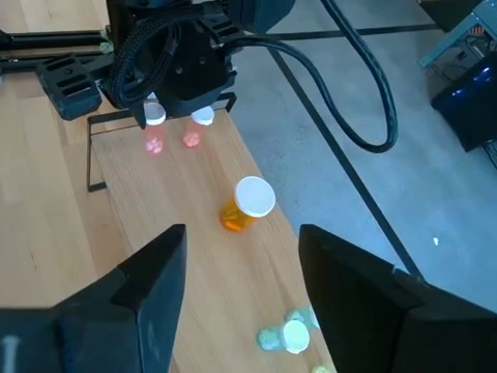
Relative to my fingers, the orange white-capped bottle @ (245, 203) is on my right.
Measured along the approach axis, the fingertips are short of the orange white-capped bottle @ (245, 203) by 219mm.
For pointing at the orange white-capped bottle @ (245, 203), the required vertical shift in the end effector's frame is down.
